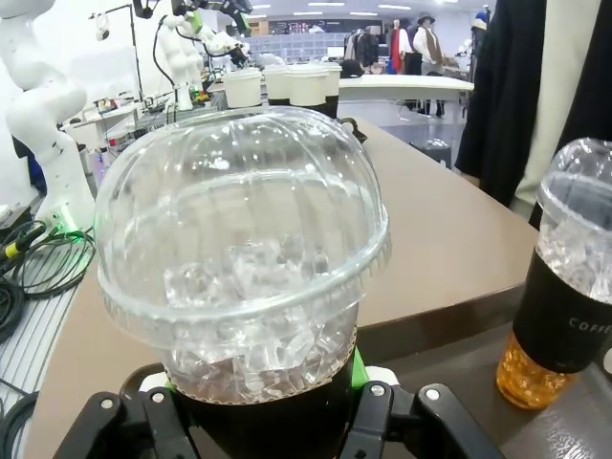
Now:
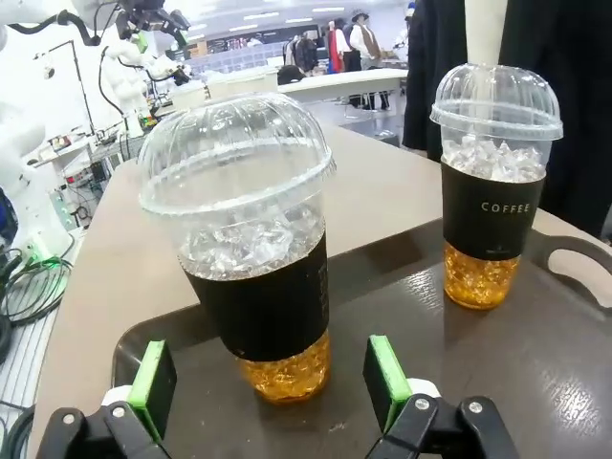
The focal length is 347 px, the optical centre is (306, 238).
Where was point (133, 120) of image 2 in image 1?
[183, 92]
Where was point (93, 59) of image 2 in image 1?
[149, 27]
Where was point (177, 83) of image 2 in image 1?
[233, 61]
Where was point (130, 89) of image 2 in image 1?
[185, 60]
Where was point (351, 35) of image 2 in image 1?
[415, 37]
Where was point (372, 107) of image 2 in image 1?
[427, 112]
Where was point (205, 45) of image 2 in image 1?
[266, 25]
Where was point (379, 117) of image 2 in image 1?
[432, 123]
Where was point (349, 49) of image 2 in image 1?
[411, 50]
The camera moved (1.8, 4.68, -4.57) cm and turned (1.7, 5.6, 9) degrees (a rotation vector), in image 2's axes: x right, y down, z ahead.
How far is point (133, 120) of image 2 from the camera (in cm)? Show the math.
Match in image 1: (183, 92)
Lens distortion: too large to triangulate
Estimated depth: about 219.4 cm
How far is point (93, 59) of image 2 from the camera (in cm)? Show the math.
Match in image 1: (149, 27)
Lens distortion: too large to triangulate
Estimated depth: about 204.2 cm
